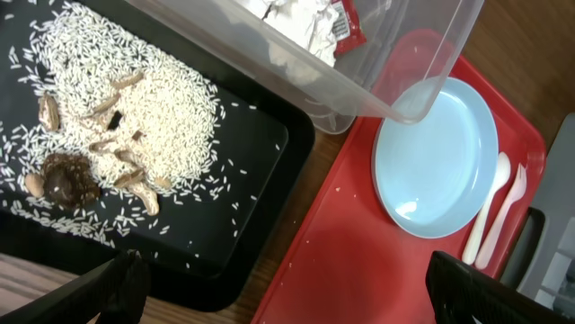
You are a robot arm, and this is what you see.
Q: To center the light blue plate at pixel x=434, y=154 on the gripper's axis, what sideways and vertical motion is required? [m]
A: The in-plane displacement from the gripper axis to the light blue plate at pixel x=434, y=154 amounts to 0.176 m to the right and 0.073 m down.
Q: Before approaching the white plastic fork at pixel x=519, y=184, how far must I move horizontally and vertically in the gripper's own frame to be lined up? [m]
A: The alignment correction needed for the white plastic fork at pixel x=519, y=184 in the end effector's frame is 0.321 m to the right and 0.131 m down.
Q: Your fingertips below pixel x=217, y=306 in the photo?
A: No.
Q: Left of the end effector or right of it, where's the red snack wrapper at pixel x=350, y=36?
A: I'm going with right.
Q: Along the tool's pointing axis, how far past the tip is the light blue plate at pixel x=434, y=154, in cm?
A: Roughly 25.0 cm ahead of the tips.
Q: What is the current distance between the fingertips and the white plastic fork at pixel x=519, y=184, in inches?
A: Around 17.5 in to the white plastic fork at pixel x=519, y=184.
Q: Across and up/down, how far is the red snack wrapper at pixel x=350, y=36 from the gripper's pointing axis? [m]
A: To line the gripper up with the red snack wrapper at pixel x=350, y=36 in its own frame, it should move 0.062 m to the right and 0.058 m up.
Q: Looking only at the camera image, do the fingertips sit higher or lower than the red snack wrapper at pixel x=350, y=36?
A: The fingertips are lower in the camera image.
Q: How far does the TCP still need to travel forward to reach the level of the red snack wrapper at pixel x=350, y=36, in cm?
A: About 24.2 cm, forward only.
